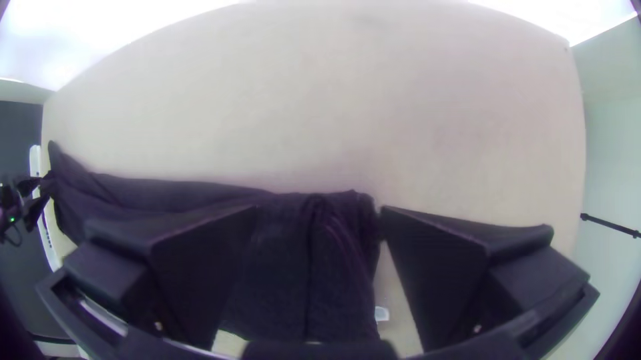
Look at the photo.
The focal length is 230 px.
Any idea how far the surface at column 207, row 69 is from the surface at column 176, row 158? 9.4 cm
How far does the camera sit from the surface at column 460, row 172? 17.1 cm
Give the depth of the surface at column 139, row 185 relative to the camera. 18.2 cm
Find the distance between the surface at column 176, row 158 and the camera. 19.7 cm
